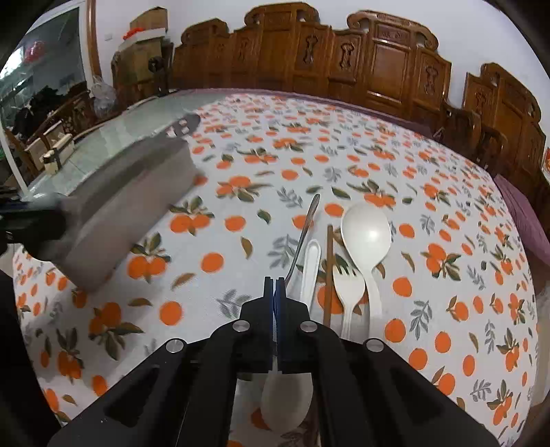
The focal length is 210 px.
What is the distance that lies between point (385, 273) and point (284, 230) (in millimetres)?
104

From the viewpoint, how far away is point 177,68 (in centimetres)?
133.2

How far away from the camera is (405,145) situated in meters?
0.362

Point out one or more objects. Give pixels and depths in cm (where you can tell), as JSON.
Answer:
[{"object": "brown chopstick", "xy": [329, 268]}, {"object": "large white spoon", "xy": [366, 230], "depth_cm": 17.8}, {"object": "metal spoon", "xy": [304, 230], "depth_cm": 20.0}, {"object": "white fork", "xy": [349, 285], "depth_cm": 14.6}]

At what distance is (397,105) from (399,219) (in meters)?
1.039

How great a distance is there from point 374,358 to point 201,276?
14.8 centimetres

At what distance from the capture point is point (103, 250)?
0.498ft

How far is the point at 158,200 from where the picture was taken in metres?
0.205

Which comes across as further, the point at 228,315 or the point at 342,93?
the point at 342,93

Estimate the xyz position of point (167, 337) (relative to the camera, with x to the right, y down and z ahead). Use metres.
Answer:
(-0.081, 0.080, 0.132)

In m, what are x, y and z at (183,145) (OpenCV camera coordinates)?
(-0.104, -0.099, 0.214)

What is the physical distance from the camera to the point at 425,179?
0.276 metres

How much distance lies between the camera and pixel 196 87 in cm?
135.8

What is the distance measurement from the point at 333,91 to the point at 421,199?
3.454 ft

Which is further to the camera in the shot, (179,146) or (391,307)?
(179,146)

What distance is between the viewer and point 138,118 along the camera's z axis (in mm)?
552

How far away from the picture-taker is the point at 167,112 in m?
0.533

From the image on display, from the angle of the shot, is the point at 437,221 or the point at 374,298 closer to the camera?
the point at 374,298
